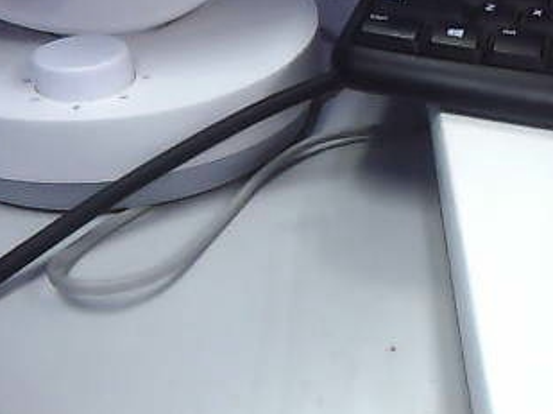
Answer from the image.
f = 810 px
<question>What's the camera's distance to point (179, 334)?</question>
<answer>0.291m</answer>
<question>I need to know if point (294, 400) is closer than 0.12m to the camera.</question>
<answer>No</answer>
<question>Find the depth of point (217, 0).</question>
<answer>0.394m</answer>
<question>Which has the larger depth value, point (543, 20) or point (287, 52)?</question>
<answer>Point (287, 52)</answer>
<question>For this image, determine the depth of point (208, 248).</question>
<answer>0.329m</answer>
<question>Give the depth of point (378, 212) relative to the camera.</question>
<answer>0.342m</answer>
